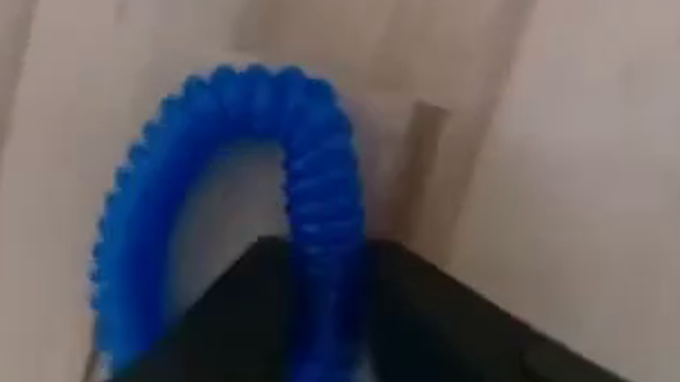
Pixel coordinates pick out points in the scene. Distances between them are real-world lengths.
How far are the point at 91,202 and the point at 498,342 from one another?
6.3 centimetres

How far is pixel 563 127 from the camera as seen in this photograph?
0.103 meters

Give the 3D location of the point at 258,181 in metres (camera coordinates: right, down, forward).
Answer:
(-0.012, -0.001, 0.104)

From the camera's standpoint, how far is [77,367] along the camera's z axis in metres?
0.112

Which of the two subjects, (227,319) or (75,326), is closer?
(227,319)

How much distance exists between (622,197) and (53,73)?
8.3cm

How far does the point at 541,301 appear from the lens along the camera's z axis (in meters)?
0.108

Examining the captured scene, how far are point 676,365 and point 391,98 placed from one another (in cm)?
5.5

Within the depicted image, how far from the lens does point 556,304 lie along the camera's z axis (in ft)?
0.354

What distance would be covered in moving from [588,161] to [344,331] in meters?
0.041

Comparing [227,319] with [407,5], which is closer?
[227,319]

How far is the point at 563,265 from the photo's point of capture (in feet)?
0.351

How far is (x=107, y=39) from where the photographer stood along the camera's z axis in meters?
0.103

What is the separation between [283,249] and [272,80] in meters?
0.023

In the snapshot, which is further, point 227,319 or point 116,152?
point 116,152

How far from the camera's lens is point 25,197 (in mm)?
107

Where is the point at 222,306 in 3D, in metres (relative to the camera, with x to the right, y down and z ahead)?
(-0.013, 0.013, 0.081)

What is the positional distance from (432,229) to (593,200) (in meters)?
0.022

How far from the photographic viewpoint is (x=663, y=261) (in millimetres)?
106

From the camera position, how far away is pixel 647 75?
10.2 cm

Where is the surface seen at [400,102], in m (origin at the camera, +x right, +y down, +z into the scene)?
(0.008, -0.012, 0.103)
